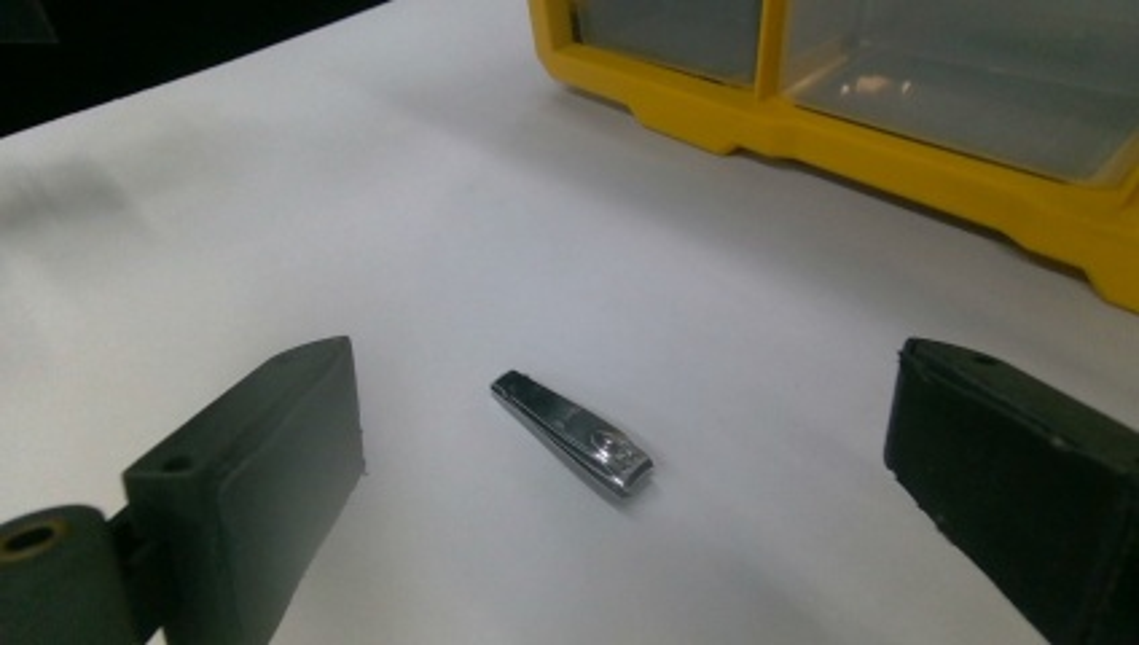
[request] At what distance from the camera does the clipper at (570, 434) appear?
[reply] 158 mm
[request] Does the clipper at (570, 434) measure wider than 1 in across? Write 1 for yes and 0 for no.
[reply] 0
